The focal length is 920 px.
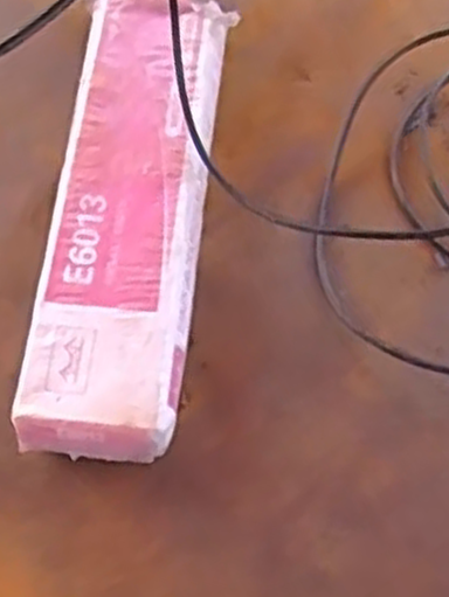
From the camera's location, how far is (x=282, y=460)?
1.680ft

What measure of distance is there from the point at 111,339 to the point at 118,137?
0.136 metres

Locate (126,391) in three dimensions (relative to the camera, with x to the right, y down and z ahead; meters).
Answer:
(-0.053, 0.050, 0.495)

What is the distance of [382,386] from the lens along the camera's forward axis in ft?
1.741

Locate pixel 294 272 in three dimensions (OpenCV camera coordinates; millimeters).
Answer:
(42, -16, 559)

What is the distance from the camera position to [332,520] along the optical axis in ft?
1.625

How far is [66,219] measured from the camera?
54.2 centimetres

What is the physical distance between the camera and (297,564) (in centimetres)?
48.6

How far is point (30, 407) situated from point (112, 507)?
7.4cm

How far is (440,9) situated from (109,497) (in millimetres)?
435

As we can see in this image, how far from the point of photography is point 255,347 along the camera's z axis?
54.2 cm

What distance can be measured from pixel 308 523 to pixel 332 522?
0.043ft

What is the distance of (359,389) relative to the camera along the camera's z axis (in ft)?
1.737

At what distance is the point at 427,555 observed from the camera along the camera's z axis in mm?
486

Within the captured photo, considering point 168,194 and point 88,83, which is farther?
point 88,83

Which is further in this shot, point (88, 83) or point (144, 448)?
point (88, 83)

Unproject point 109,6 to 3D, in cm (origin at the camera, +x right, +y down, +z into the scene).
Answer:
(-7.7, -19.6, 61.6)

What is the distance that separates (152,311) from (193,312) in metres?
0.034

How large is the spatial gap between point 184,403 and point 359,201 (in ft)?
0.582

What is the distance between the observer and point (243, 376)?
1.758 ft
